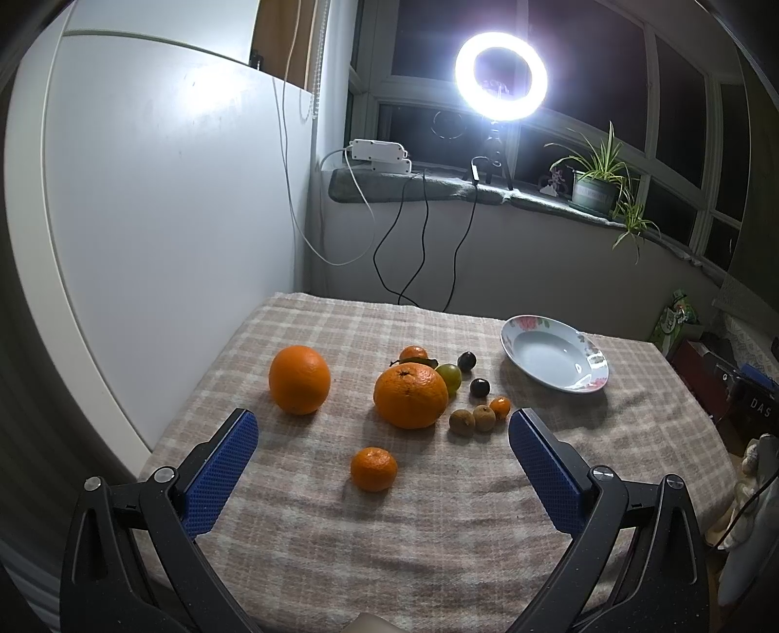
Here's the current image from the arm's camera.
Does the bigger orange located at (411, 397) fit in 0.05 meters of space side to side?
no
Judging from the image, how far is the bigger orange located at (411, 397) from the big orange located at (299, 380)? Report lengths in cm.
around 10.8 centimeters
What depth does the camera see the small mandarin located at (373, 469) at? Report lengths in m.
around 0.224 meters
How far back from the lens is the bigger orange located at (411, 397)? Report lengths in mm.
around 276 millimeters
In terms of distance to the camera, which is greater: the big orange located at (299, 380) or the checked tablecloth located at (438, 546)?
the big orange
